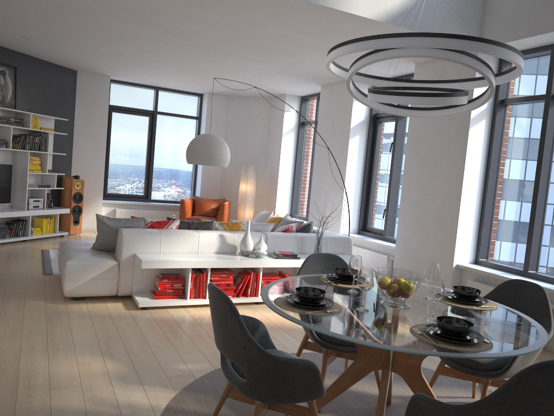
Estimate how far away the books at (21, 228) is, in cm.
774.2
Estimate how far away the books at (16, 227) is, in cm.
764.9
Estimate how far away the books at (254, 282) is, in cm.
532.4
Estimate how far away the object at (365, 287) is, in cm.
249.9
